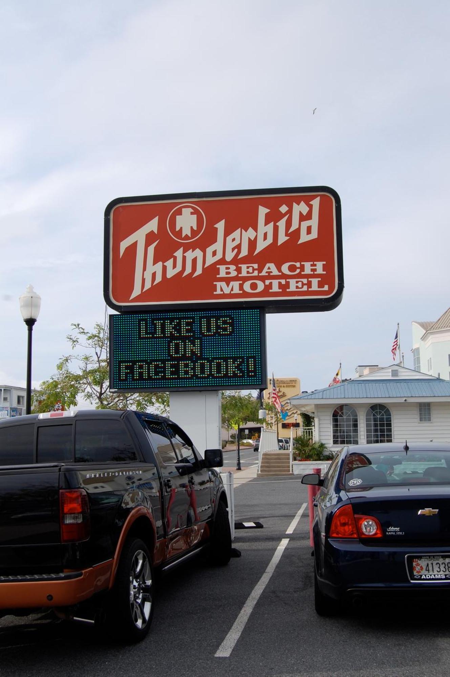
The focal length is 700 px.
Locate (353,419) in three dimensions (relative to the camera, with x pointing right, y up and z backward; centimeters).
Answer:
(545, -346, -2967)

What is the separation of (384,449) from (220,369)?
5671 millimetres

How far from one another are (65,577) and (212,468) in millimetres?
4811

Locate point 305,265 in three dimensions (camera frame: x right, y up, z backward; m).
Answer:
(1.47, 1.33, -12.72)

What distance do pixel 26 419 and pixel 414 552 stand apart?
12.0 ft

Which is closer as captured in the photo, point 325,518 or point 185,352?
point 325,518

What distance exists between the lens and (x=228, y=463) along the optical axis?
162 feet

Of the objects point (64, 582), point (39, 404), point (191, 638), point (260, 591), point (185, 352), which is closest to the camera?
point (64, 582)

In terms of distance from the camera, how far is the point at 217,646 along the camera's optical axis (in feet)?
17.6

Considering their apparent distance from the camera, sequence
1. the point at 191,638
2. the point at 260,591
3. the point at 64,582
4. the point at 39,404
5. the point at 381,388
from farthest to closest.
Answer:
the point at 381,388
the point at 39,404
the point at 260,591
the point at 191,638
the point at 64,582

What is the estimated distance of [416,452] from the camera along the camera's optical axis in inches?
254

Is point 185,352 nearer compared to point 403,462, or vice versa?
point 403,462

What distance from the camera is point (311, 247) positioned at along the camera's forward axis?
41.9ft

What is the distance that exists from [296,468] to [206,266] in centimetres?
1840

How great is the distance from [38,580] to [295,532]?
24.9ft

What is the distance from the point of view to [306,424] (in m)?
36.0

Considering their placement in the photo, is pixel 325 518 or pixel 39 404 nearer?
pixel 325 518

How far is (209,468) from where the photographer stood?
8.62 meters

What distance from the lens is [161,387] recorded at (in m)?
12.1

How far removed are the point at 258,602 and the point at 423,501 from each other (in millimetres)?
2234

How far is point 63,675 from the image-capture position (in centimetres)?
480

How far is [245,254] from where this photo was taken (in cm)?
1277

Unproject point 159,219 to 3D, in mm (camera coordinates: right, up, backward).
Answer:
(-1224, 2229, -13078)
